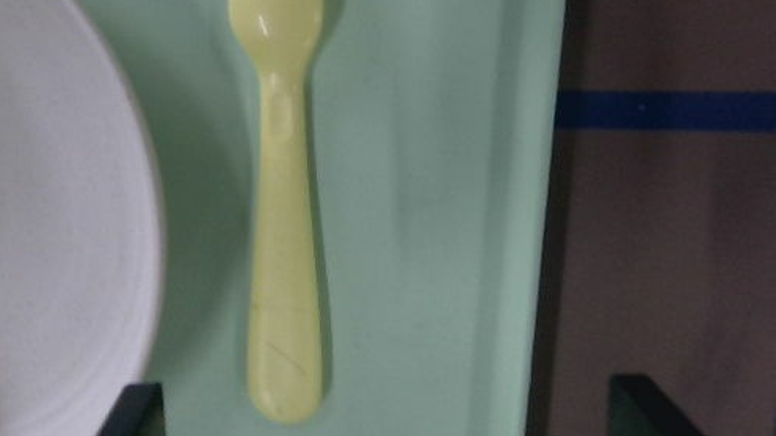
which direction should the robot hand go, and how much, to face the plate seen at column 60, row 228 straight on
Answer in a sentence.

I'd say 9.4 cm left and 2.2 cm up.

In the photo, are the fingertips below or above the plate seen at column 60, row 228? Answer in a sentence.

The fingertips appear below the plate seen at column 60, row 228 in the photo.

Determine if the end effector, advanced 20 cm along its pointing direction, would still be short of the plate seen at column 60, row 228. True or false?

False

